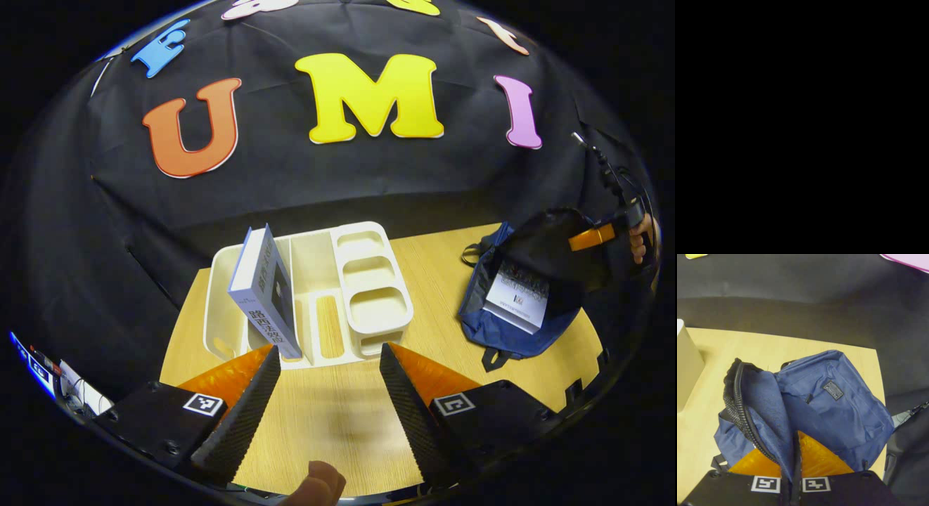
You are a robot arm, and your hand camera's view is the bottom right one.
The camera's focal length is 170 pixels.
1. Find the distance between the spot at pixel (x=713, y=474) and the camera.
6 cm
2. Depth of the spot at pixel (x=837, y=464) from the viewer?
9 cm
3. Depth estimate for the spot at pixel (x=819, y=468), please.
9 cm
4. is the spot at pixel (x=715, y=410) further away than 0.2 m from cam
yes
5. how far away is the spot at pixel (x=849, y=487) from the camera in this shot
6 cm
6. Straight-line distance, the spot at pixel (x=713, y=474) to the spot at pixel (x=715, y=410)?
36 cm
